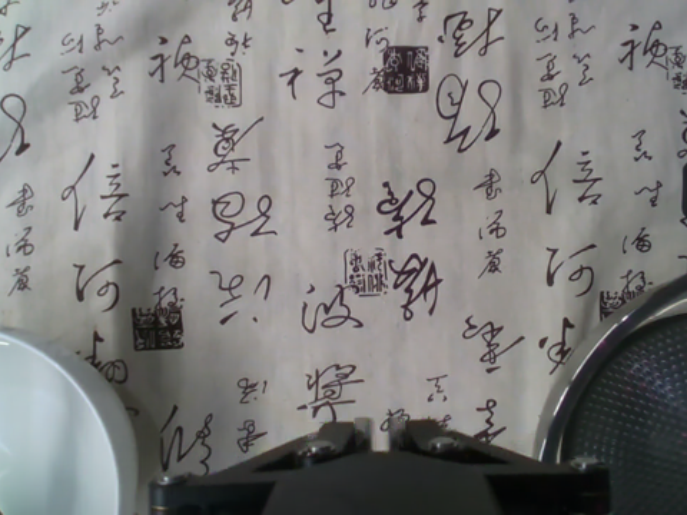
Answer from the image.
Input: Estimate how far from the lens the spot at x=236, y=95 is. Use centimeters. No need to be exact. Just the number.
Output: 43
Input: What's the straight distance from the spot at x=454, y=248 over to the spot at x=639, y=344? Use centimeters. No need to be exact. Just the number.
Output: 14
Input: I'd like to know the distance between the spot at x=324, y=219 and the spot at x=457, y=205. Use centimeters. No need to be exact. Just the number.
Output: 9
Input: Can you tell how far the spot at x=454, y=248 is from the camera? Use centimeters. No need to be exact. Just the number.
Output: 42
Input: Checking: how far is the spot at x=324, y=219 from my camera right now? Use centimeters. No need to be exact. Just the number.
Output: 43
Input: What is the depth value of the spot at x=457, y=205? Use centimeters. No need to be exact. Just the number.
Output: 42
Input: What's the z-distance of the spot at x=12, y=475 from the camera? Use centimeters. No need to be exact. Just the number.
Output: 42
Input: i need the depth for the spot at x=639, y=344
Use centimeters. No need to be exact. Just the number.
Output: 41
